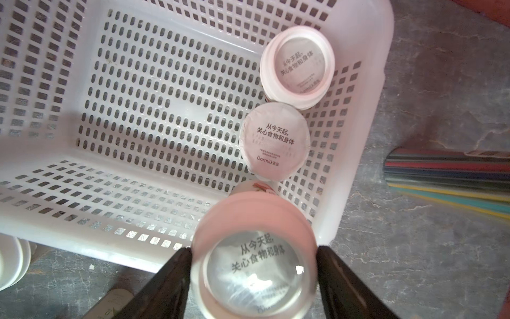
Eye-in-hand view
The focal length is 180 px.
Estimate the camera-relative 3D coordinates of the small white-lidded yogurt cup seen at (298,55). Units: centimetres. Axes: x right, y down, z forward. (4.6, -9.1, 17.5)
